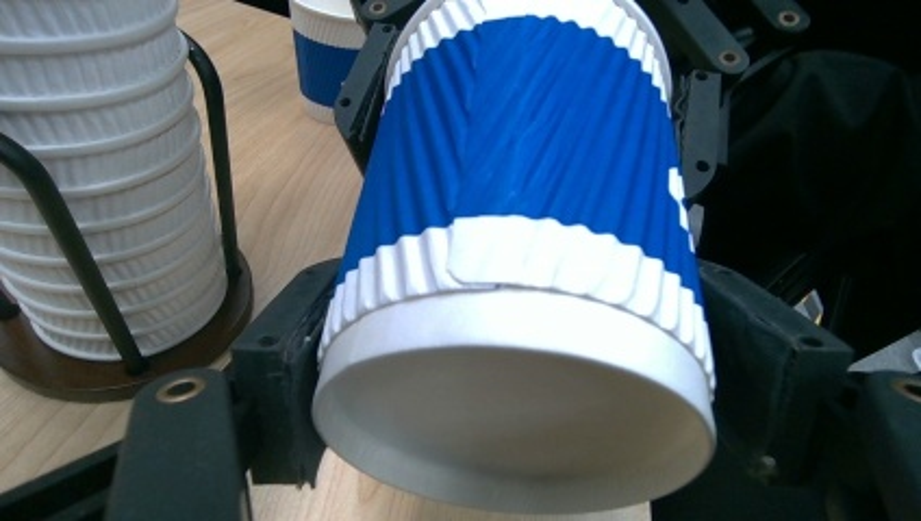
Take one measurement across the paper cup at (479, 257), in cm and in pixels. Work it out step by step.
Physical span: about 5.1 cm
Edges: (344, 257), (694, 257)
Span in pixels = 694 - 344 = 350 px
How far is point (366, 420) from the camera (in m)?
0.072
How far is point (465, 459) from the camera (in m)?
0.080
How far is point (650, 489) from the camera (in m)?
0.074
